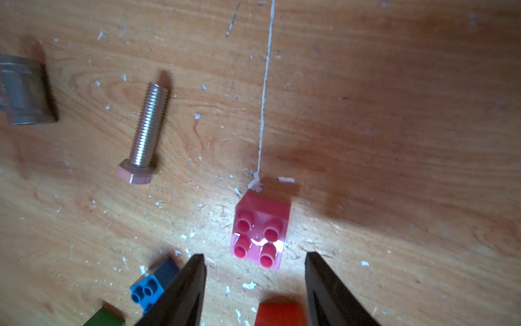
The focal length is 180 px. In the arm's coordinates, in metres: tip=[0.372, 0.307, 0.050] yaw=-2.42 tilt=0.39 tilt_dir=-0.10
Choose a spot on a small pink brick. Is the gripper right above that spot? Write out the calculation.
Small pink brick: pixel (259, 232)
Where the gripper would land: (259, 254)
Error right in the picture: about -0.001 m
Error up in the picture: about 0.011 m
Picture right, in the arm's axes = (cos(yaw), sin(yaw)) = (cos(-2.42), sin(-2.42)) = (-0.751, -0.661)
Picture up, in the arm's axes = (-sin(yaw), cos(yaw)) = (0.661, -0.751)
Move = error right * picture right + error up * picture up = -0.001 * (-0.751, -0.661) + 0.011 * (0.661, -0.751) = (0.008, -0.008) m
New position = tip + move = (0.372, 0.307) + (0.008, -0.008) = (0.380, 0.299) m
Distance to move = sqrt(0.008^2 + (-0.008)^2) = 0.011 m
Lined up (within 0.02 m)? 0.011 < 0.02, so yes
